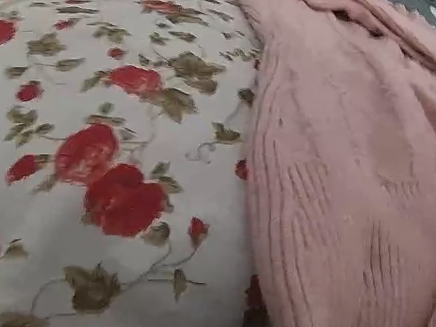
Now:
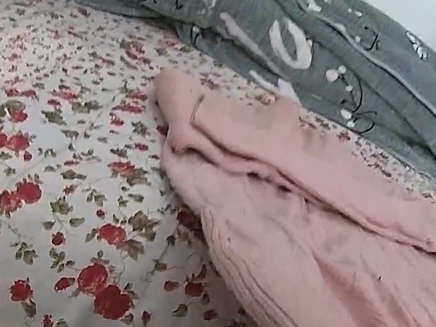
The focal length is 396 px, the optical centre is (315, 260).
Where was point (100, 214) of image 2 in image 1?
[115, 54]
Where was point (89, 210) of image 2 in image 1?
[96, 49]
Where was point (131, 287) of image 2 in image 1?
[167, 170]
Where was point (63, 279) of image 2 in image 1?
[25, 159]
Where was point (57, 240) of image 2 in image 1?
[27, 93]
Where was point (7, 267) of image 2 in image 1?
out of view
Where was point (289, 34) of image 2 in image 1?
out of view
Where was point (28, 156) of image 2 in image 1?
out of view
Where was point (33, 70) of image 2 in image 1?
out of view
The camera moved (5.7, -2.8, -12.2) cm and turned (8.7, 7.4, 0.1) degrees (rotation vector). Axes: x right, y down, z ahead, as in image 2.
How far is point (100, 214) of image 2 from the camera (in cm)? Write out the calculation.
In image 1: (115, 54)
Lens distortion: too large to triangulate
Estimated depth ~ 24.1 cm
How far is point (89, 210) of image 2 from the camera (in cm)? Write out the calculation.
In image 1: (96, 49)
Lens distortion: too large to triangulate
Estimated depth ~ 23.8 cm
